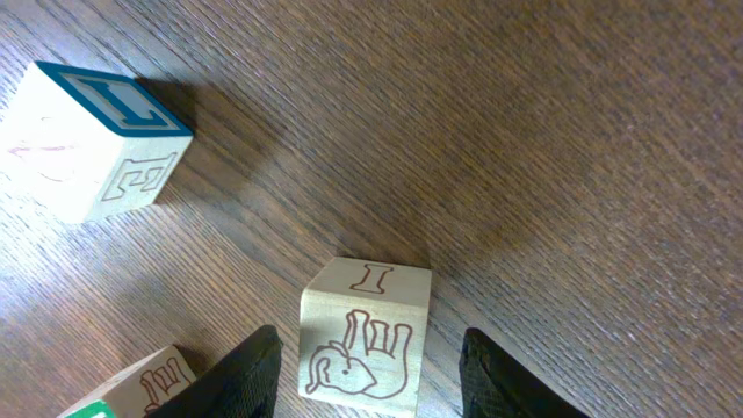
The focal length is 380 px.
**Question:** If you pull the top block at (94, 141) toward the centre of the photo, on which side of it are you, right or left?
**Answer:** right

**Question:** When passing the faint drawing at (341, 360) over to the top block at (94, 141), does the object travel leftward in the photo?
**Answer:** yes

